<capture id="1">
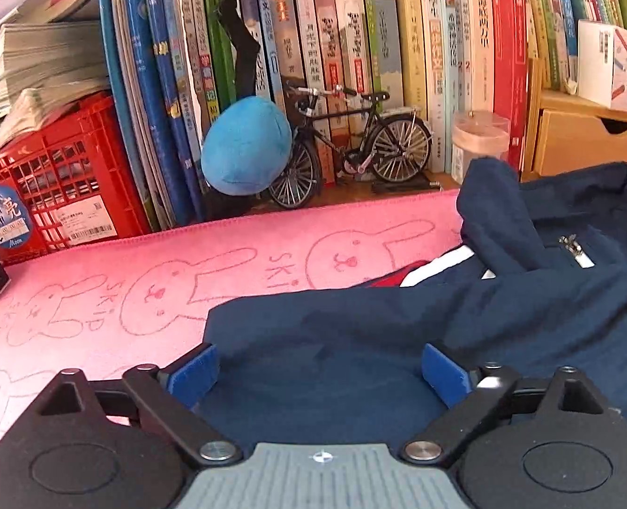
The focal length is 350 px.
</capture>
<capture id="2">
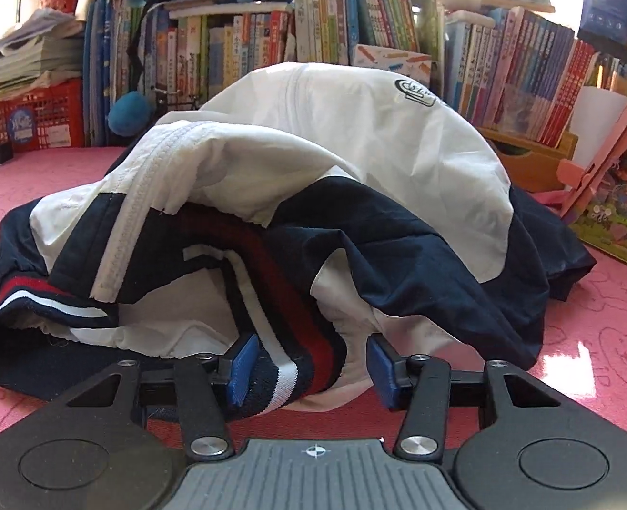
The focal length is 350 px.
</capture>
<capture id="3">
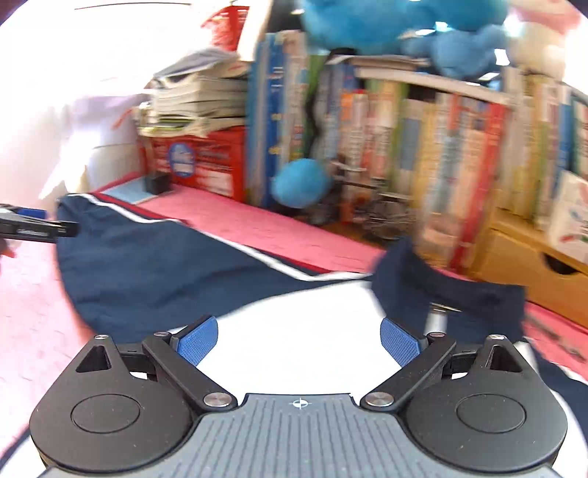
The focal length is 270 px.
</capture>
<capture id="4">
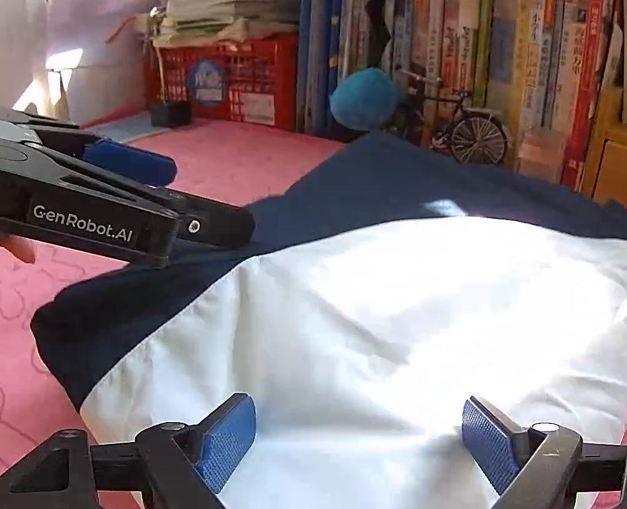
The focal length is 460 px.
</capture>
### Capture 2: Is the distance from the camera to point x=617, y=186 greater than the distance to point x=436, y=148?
Yes.

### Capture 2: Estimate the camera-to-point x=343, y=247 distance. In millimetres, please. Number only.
170

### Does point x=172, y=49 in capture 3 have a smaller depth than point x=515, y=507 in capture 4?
No.

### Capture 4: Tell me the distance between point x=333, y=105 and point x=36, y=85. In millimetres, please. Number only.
507

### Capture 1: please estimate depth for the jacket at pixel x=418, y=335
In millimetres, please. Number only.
146

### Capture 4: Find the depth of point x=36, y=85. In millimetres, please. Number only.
644

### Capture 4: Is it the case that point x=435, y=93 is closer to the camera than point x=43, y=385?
No.

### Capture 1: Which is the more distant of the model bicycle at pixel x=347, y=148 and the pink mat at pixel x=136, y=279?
model bicycle

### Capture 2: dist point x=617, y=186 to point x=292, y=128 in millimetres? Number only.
423

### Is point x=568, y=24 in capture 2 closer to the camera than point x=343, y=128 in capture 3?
No.

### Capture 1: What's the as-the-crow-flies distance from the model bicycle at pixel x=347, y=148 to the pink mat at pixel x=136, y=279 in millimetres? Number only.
210

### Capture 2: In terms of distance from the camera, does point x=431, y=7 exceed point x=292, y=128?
Yes.

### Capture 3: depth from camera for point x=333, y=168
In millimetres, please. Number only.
383

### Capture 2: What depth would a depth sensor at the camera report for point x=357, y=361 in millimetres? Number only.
172

